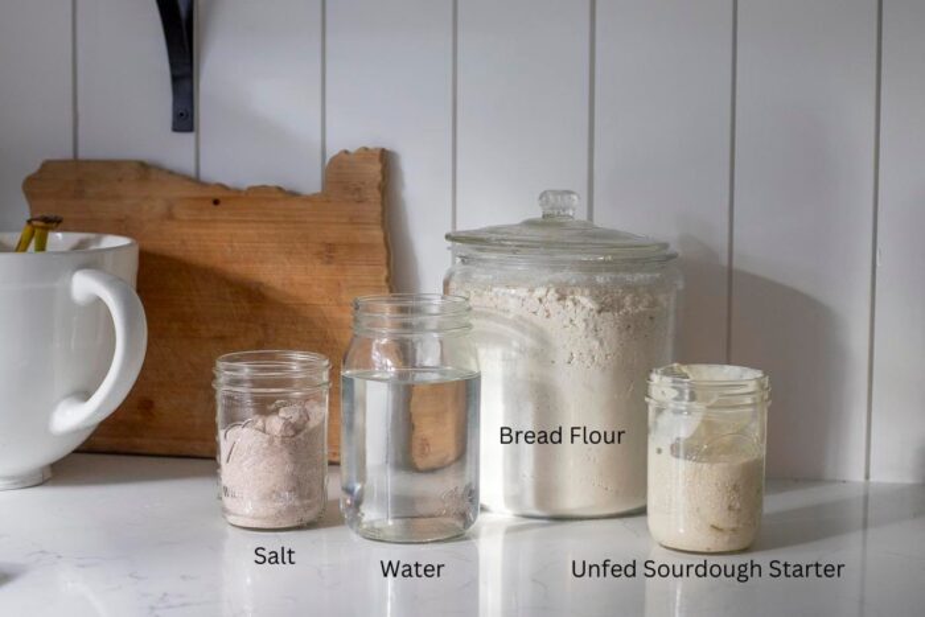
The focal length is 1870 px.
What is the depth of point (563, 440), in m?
1.38
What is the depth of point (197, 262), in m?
1.56
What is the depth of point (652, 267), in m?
1.40
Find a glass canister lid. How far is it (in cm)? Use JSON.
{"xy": [560, 235], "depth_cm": 139.3}
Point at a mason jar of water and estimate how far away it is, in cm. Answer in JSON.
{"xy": [410, 420], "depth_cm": 138.4}
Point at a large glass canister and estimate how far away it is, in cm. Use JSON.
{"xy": [566, 357], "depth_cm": 136.8}
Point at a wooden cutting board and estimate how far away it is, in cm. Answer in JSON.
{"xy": [225, 279], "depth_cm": 155.6}
